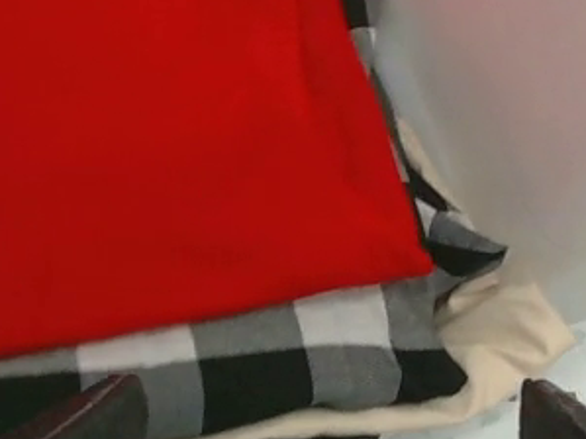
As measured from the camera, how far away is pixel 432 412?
0.301 metres

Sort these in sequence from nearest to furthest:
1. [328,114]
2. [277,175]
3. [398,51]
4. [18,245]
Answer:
1. [18,245]
2. [277,175]
3. [328,114]
4. [398,51]

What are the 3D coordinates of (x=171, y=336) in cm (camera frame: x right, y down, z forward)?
(-4.2, 4.1, 27.3)

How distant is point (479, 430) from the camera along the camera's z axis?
0.426 m

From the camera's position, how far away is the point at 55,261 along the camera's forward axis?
11.00 inches

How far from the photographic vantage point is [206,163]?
0.309m

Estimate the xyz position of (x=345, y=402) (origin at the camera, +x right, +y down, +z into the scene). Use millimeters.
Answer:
(20, 69, 285)

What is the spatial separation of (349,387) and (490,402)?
0.225 ft

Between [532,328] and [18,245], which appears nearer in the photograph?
[18,245]

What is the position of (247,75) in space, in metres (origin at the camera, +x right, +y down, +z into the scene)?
(-0.019, -0.064, 0.348)

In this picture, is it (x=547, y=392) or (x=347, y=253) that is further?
(x=347, y=253)

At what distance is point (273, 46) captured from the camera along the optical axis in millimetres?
362

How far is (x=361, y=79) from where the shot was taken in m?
0.350

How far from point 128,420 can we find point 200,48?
24.7 cm

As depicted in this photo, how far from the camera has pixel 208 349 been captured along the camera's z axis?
0.893 ft

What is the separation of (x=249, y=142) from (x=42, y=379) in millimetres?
123

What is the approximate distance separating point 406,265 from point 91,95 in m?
0.151

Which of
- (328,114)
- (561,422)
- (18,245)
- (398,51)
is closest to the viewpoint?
(561,422)

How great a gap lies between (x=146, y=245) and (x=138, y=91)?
8.4cm

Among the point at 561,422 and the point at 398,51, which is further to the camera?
the point at 398,51

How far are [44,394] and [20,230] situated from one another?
6.4cm

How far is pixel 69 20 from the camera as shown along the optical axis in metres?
0.356

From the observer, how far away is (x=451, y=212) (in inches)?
12.92
